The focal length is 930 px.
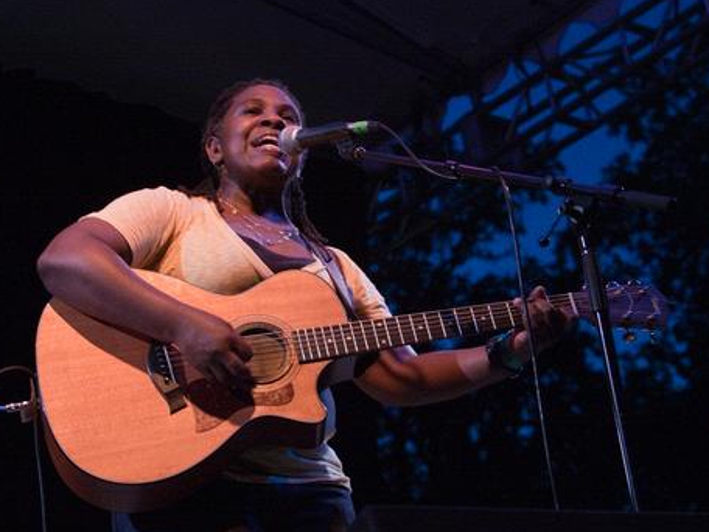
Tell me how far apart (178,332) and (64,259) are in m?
0.38

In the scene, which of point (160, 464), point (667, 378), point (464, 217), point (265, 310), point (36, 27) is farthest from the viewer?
point (464, 217)

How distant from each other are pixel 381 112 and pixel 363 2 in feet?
4.18

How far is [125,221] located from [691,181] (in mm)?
6802

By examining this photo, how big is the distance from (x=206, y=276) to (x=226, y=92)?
1085 mm

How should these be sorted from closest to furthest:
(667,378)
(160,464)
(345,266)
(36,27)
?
(160,464)
(345,266)
(36,27)
(667,378)

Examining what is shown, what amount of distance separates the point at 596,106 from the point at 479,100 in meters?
0.81

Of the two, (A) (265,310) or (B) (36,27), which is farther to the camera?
(B) (36,27)

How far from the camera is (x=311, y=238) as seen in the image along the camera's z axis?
3.42 meters

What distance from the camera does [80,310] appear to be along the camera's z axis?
257 centimetres

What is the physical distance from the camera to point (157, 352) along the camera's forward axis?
253 cm

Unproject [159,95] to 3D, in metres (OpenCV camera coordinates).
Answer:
(-1.41, -1.23, 6.66)

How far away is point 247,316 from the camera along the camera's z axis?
2.70 m

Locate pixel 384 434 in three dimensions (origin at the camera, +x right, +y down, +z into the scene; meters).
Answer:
(0.31, 1.74, 9.54)

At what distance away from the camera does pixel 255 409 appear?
2.45 meters

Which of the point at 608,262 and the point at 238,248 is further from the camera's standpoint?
the point at 608,262

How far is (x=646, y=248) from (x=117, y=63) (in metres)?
5.09

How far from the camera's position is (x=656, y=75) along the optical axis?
623 centimetres

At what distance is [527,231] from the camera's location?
11.6 metres

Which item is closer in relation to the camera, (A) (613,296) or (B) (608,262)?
(A) (613,296)

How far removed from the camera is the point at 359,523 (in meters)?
1.66

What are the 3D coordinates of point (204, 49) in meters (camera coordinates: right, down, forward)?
(-1.01, -1.46, 6.21)

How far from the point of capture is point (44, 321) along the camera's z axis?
2.56 meters
